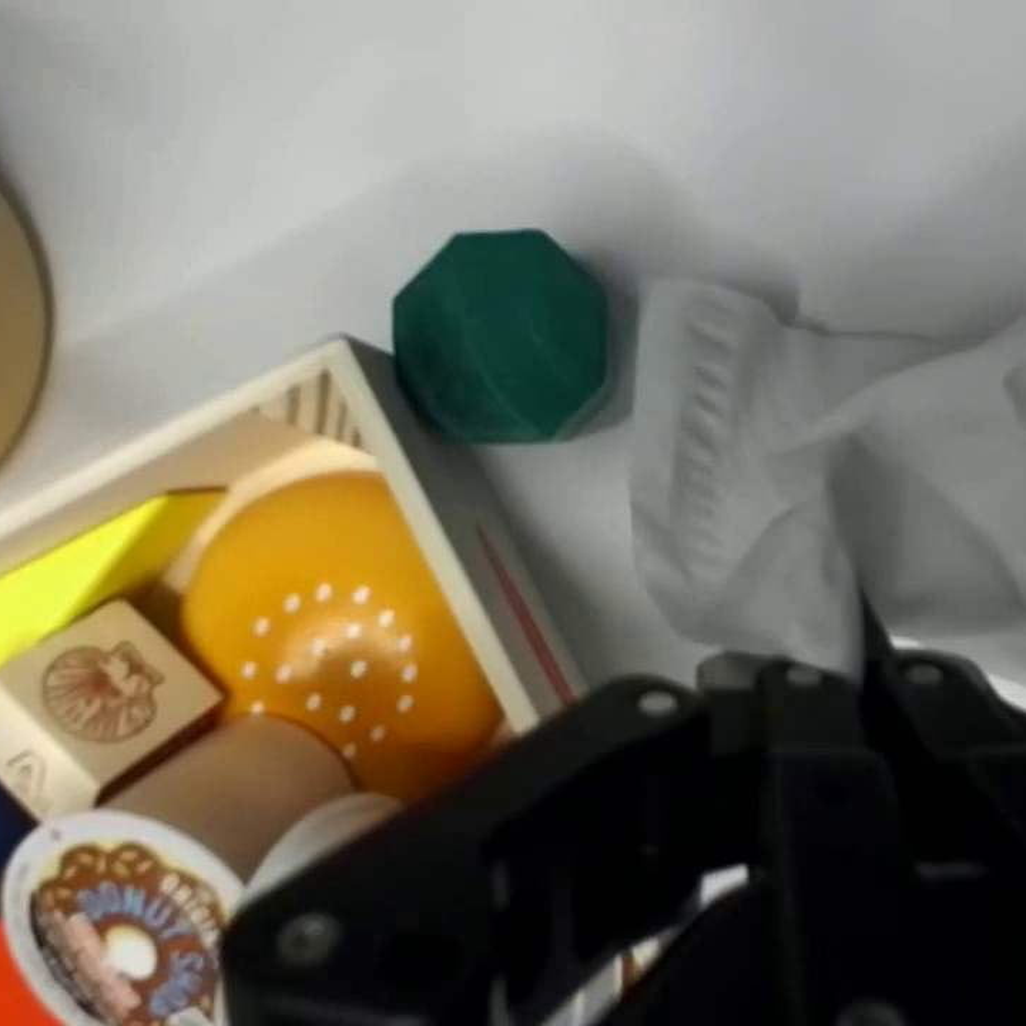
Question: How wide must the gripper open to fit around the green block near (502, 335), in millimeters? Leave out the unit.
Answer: 38

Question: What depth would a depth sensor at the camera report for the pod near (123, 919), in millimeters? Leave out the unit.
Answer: 164

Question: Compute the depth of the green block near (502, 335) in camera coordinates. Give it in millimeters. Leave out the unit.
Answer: 173

